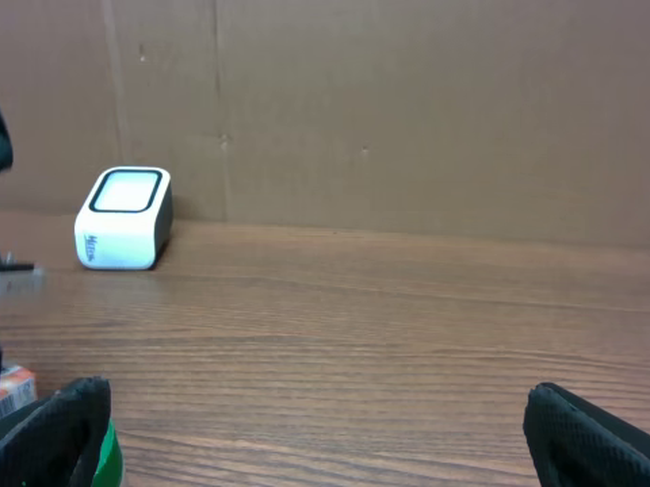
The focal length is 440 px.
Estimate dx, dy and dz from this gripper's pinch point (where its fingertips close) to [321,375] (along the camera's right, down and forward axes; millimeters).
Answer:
(-1, 75, 269)

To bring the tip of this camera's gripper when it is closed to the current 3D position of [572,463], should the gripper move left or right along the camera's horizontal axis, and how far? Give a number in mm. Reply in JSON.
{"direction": "right", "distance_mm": 47}

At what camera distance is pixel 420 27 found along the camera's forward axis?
518mm

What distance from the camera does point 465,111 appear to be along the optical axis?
1.823 feet

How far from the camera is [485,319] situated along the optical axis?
448 millimetres

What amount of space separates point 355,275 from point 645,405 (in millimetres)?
289

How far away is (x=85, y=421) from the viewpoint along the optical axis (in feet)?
0.284

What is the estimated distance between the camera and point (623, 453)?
66 mm

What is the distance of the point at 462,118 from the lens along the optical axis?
560 millimetres

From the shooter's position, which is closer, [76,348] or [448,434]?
[448,434]

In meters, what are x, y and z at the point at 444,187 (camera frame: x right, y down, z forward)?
(0.163, -0.077, 0.602)

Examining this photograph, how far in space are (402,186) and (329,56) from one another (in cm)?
19.4

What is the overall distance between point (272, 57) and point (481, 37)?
0.251 meters

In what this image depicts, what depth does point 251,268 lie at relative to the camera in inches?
20.46

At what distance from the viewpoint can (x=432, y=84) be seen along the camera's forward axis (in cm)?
54.5

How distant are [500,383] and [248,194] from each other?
411mm

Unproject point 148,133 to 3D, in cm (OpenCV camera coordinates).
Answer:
(-24.4, -15.2, 60.0)

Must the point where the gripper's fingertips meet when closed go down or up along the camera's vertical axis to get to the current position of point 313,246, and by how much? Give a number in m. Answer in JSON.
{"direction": "up", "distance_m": 0.030}

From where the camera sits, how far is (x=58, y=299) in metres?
0.444

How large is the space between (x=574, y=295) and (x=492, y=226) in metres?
0.156

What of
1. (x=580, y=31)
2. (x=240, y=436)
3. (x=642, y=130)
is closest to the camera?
(x=240, y=436)

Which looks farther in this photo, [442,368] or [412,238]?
[412,238]

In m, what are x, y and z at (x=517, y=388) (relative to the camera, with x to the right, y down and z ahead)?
(0.157, 0.119, 0.360)

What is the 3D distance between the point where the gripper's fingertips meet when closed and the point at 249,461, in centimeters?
22.8

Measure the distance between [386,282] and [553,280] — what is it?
0.203 metres

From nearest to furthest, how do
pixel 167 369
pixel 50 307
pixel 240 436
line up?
1. pixel 240 436
2. pixel 167 369
3. pixel 50 307

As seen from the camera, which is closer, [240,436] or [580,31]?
[240,436]
